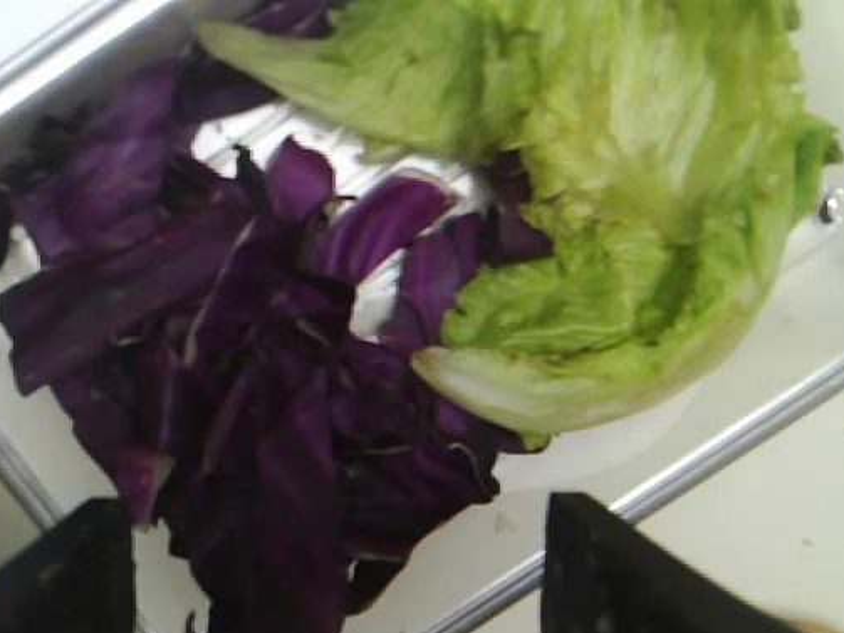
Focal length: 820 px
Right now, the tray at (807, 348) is 15.3cm from the gripper tips.
